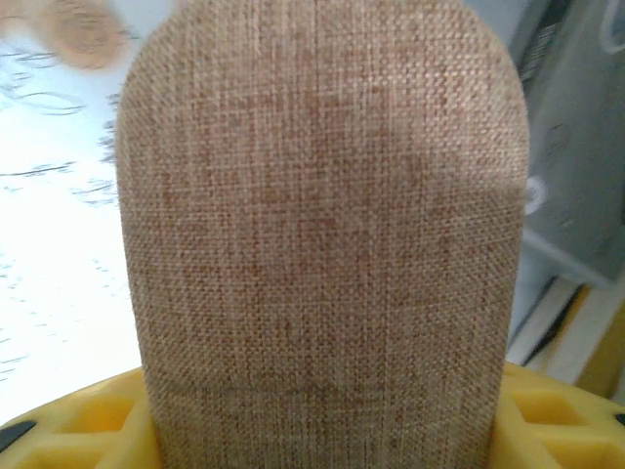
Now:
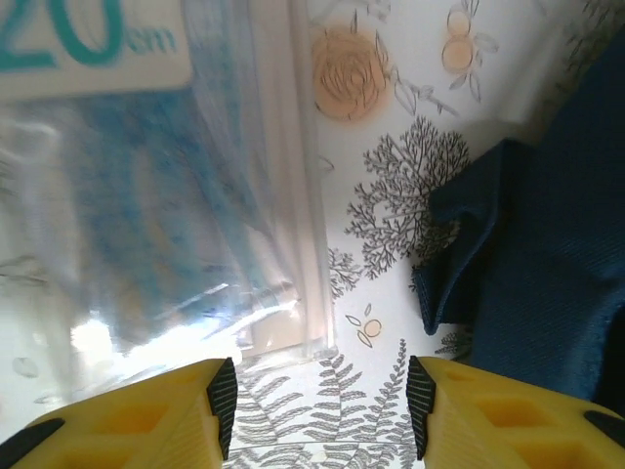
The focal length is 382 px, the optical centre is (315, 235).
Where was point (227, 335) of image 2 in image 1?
out of view
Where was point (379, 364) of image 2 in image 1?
hidden
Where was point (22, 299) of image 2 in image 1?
out of view
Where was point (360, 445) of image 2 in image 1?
hidden
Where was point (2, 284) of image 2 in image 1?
out of view
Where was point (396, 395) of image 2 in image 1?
hidden
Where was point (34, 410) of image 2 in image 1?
out of view
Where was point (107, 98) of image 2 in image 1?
out of view
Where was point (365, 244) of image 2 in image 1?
hidden
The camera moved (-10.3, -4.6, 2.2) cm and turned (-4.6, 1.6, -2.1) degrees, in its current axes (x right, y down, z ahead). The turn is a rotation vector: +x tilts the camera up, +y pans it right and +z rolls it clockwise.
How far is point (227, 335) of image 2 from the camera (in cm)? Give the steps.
Match in image 1: out of view, so can't triangulate
Depth ≈ 12.5 cm
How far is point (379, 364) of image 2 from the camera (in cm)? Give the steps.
Match in image 1: hidden, so can't triangulate
Depth ≈ 15.1 cm
